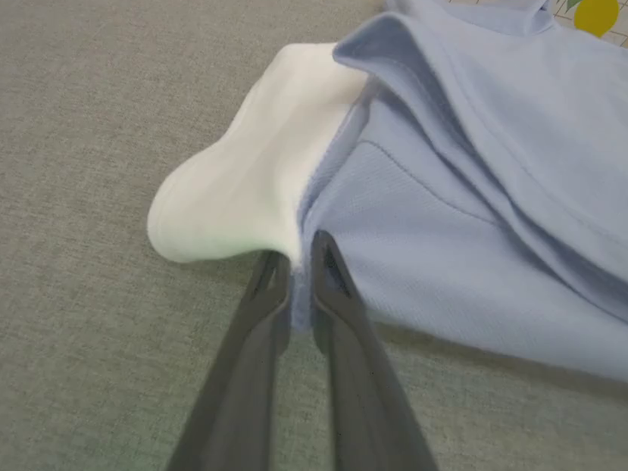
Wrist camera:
1. how far away is pixel (214, 29) from the camera in this shot
A. 15.2 centimetres
B. 32.2 centimetres
C. 22.1 centimetres
D. 47.0 centimetres
C
2. how far away is pixel (314, 5) from the camera in this shot
A. 25.6 centimetres
B. 5.7 centimetres
C. 12.1 centimetres
D. 54.1 centimetres
A
3. how far away is pixel (441, 353) from the camera in this shot
A. 8.2 centimetres
B. 13.8 centimetres
B
4. how far away is pixel (136, 201) from the camera in this shot
A. 22.1 centimetres
B. 32.8 centimetres
C. 14.9 centimetres
C
5. how far away is pixel (110, 291) from the camera in this shot
A. 23.0 centimetres
B. 13.0 centimetres
C. 72.0 centimetres
D. 40.7 centimetres
B
6. how far away is pixel (72, 124) from the camera in this shot
A. 8.5 centimetres
B. 16.6 centimetres
B
7. So how far away from us is pixel (278, 300) in this picture?
A. 8.3 centimetres
B. 2.4 centimetres
C. 5.5 centimetres
D. 3.7 centimetres
A
8. Can you estimate how far pixel (278, 300) is from pixel (214, 29)?
A. 20.7 centimetres
B. 30.2 centimetres
A
